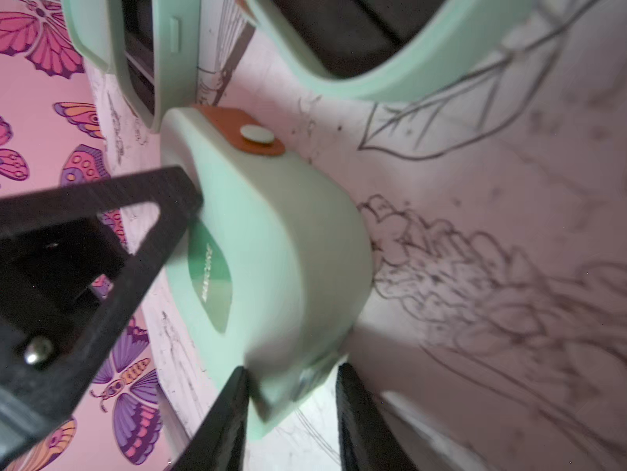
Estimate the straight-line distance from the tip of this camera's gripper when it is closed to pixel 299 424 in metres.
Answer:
0.048

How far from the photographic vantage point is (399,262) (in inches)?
2.91

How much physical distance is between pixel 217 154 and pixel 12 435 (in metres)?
0.096

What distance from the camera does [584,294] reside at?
50 mm

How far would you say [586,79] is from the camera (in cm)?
4.5

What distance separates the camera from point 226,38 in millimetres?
111

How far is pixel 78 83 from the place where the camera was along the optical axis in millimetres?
449

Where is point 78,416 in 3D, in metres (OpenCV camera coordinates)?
(-0.432, 0.309, 0.457)

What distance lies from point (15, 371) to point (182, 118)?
0.087 metres

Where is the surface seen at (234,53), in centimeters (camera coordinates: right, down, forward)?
(-3.4, -7.2, 10.9)

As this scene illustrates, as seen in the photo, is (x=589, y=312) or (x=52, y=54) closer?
(x=589, y=312)

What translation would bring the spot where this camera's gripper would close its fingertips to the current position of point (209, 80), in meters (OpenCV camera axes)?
(-0.047, -0.122, 0.033)

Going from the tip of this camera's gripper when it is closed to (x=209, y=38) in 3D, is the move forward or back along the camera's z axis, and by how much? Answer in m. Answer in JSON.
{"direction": "forward", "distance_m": 0.024}

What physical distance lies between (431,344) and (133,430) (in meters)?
0.693

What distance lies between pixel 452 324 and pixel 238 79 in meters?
0.114

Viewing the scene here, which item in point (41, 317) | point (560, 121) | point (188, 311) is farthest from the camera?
point (188, 311)

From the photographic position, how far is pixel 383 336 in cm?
8.3

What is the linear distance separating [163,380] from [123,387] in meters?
0.144

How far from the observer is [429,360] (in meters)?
0.073

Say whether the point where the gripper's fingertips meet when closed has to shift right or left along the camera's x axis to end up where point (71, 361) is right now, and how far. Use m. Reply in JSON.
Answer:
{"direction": "left", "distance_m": 0.066}

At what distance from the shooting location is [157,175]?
90mm

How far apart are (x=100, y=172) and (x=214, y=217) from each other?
543mm

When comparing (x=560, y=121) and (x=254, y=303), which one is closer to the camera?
(x=560, y=121)

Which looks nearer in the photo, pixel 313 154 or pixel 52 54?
pixel 313 154

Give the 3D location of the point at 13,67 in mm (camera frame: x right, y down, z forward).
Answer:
(-498, -259, 393)

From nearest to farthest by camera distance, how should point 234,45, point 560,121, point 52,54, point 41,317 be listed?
point 560,121
point 41,317
point 234,45
point 52,54

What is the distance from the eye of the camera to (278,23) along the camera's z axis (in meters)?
0.062
